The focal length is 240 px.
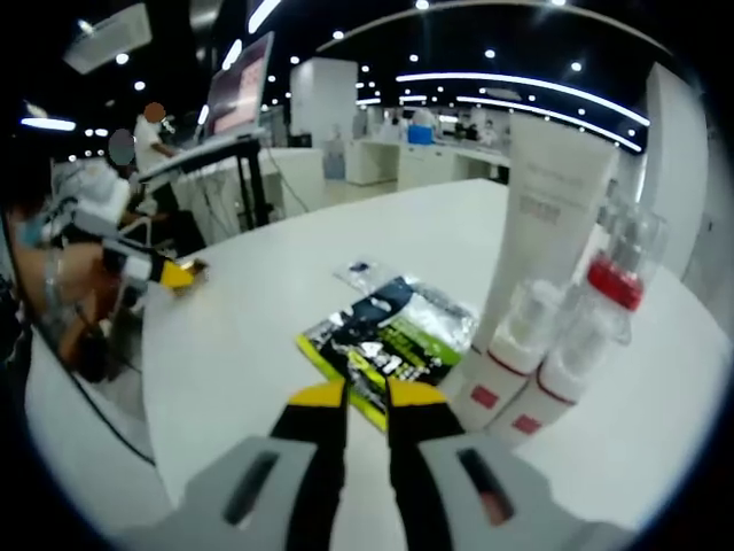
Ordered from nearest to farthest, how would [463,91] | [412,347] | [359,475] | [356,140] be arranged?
1. [359,475]
2. [412,347]
3. [356,140]
4. [463,91]

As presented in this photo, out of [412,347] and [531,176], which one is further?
[412,347]

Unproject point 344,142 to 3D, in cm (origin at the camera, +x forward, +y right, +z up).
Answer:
(324.5, -34.4, 198.8)

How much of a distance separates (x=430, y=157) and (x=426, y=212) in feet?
7.37

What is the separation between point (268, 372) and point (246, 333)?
0.06 m

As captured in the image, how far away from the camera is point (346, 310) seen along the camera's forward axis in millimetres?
240

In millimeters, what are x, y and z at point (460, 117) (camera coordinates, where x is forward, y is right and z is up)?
(4179, 2045, 3443)

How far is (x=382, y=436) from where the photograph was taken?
137 millimetres

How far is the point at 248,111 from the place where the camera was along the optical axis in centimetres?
37.8

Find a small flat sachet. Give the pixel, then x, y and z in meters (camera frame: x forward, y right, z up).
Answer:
(358,273), at (0.299, -0.011, 0.001)

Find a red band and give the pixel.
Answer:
(619, 281)

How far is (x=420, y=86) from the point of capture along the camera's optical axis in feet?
14.18

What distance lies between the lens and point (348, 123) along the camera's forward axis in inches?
139.86

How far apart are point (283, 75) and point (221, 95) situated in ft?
14.70

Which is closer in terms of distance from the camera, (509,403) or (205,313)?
(509,403)

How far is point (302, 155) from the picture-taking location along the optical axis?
1746 mm

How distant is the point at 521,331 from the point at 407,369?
115 mm

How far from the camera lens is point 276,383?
17.0 centimetres

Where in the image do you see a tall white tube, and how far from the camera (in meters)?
[551,218], 0.092 meters

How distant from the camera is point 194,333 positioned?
206 mm
